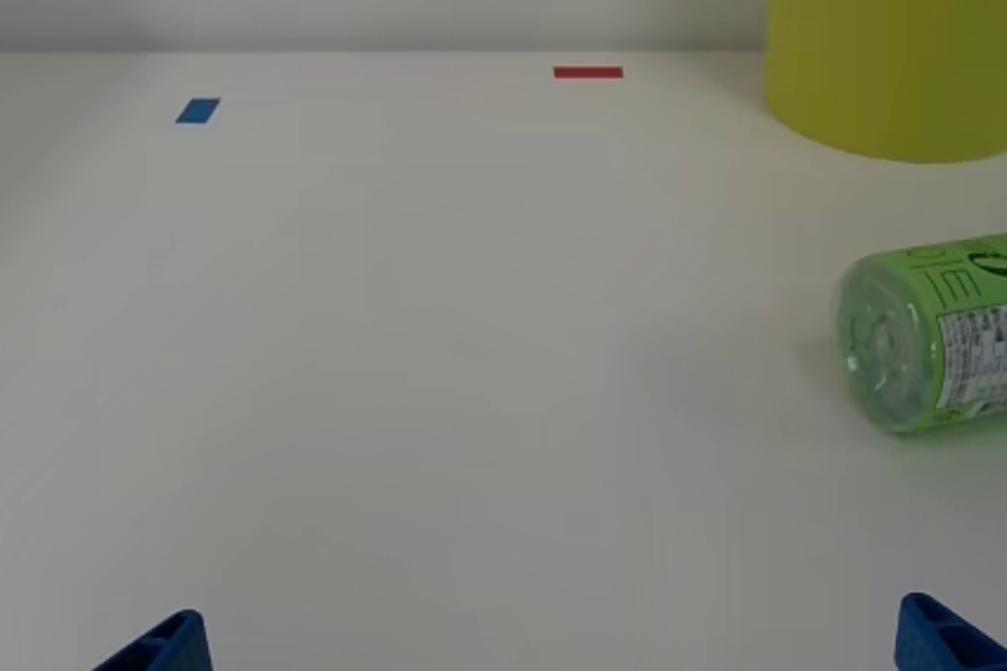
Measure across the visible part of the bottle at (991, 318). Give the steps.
True span ≈ 5.9 cm
Endpoints: (978, 239), (1006, 408)
Apparent span = √((1006 − 978)² + (408 − 239)²) = 171 px
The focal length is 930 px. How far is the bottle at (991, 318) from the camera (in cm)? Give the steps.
Depth = focal length × true span / apparent span = 930 × 5.9 / 171 = 32.1 cm
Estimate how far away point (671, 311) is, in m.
0.398
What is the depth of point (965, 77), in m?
0.478
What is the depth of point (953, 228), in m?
0.455
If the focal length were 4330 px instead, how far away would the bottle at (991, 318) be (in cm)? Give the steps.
Depth = focal length × true span / apparent span = 4330 × 5.9 / 171 = 149.4 cm
